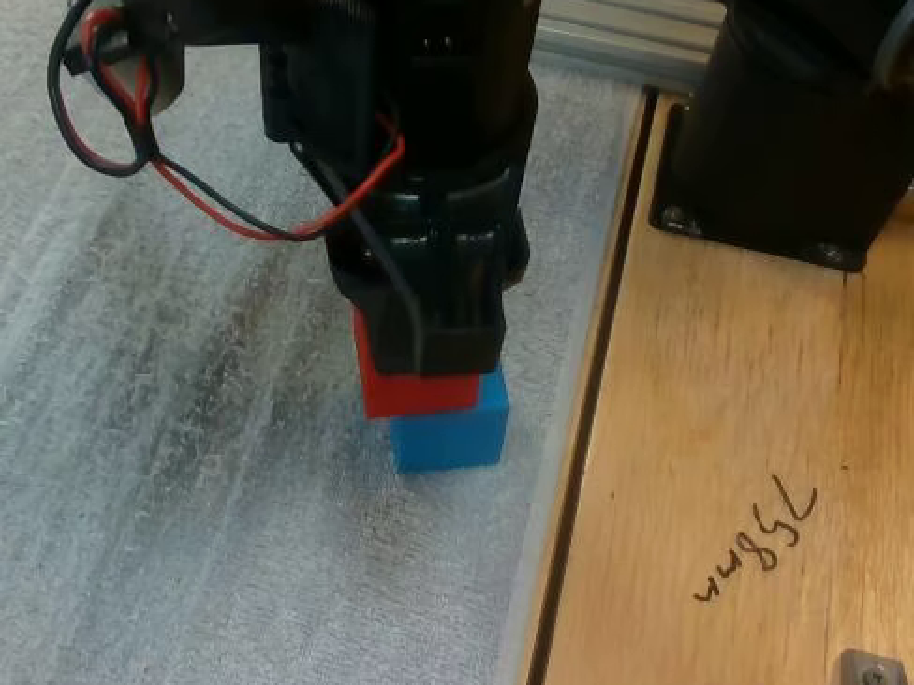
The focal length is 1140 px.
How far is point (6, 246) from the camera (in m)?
0.492
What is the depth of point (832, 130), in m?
0.437
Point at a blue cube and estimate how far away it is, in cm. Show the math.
Position in the image: (467, 438)
Edge pixels: (389, 430), (507, 415)
Size in pixels = √((507 − 389)² + (430 − 415)²) = 119 px
Physical size ≈ 4.4 cm
Depth = focal length × physical size / size in pixels = 1140 × 4.4 / 119 = 42.2 cm
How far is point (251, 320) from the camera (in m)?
0.478
